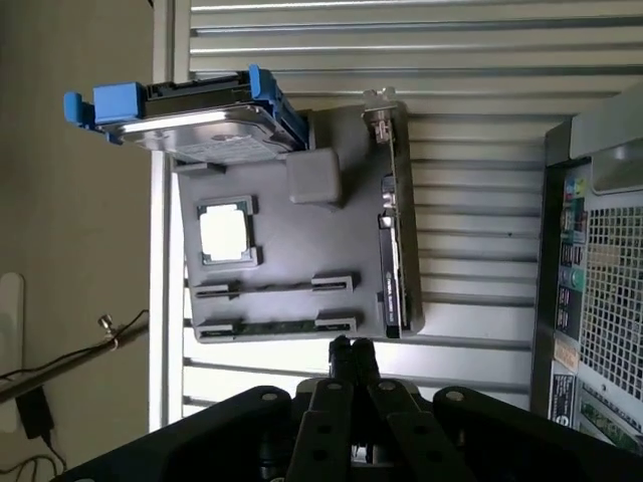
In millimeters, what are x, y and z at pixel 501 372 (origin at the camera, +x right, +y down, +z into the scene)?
(161, 113, 349)

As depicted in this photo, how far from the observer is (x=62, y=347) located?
4.403 feet

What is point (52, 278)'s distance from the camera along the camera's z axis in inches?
52.62

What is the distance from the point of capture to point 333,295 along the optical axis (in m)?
0.357

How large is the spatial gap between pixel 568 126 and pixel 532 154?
0.157 ft

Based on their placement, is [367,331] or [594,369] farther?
[367,331]

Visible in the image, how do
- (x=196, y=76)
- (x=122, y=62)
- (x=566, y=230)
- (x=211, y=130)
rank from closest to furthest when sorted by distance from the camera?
(x=211, y=130) → (x=566, y=230) → (x=196, y=76) → (x=122, y=62)

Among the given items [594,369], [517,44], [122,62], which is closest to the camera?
[594,369]

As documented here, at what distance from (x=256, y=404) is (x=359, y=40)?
343mm

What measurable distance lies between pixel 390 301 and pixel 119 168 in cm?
126.0

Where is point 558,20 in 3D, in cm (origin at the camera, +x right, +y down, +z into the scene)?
(19.7, -18.7, 32.5)

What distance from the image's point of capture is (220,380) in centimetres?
38.7

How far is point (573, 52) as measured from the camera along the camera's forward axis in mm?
325

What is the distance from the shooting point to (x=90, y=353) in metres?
0.537

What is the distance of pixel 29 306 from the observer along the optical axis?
1355 mm

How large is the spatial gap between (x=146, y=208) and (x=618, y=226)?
4.190 ft

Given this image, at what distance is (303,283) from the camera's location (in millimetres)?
359

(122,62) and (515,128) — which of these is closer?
(515,128)

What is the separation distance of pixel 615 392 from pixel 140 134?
0.330 metres

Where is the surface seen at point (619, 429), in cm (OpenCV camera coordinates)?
(20.2, 12.4, 26.5)

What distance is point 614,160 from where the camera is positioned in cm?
25.0

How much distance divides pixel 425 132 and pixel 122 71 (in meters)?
1.268
